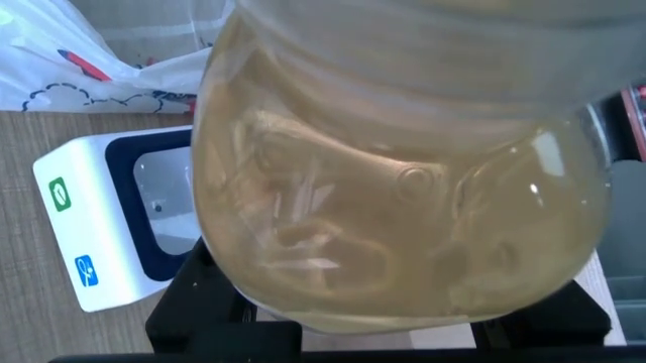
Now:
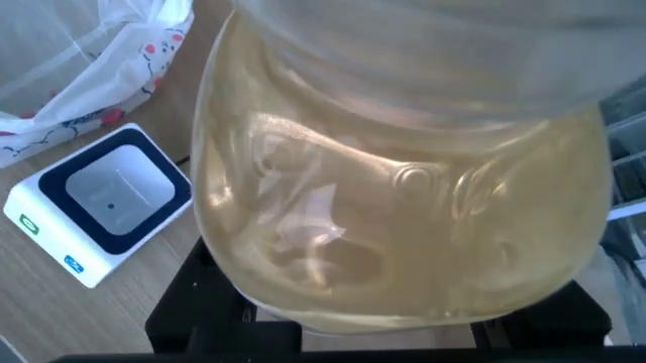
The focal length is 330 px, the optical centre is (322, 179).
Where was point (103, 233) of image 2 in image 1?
[151, 244]
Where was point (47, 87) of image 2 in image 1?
[148, 51]
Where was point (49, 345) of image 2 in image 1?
out of view
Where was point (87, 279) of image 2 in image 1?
[91, 299]
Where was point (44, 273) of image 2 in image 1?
[37, 268]
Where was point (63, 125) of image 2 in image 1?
[152, 94]
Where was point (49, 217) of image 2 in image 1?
[97, 196]
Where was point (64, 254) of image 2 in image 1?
[82, 252]
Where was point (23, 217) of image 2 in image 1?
[58, 182]
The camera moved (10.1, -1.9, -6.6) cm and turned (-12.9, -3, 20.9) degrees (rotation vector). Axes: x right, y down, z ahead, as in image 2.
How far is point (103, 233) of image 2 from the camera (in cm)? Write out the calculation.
In image 1: (151, 244)
Lens distortion: small
Corrected for the turn = (151, 244) rotated by (12.9, 3, -20.9) degrees = (197, 220)
Disparity in x = 197 - 103 = 94 px
Pixels from centre = 197 - 322 = -125 px
Depth = (focal length * move right - pixels from centre * move ahead) / disparity = (330 * 10.1 - (-125) * (-6.6)) / 94 = (3333 - 825) / 94 = 2508 / 94 = 26.7 cm
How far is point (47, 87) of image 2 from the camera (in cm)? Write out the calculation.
In image 1: (148, 51)
Lens distortion: small
Corrected for the turn = (148, 51) rotated by (12.9, 3, -20.9) degrees = (104, 40)
Disparity in x = 104 - 47 = 57 px
Pixels from centre = 104 - 322 = -218 px
Depth = (focal length * move right - pixels from centre * move ahead) / disparity = (330 * 10.1 - (-218) * (-6.6)) / 57 = (3333 - 1438.8) / 57 = 1894.2 / 57 = 33.2 cm
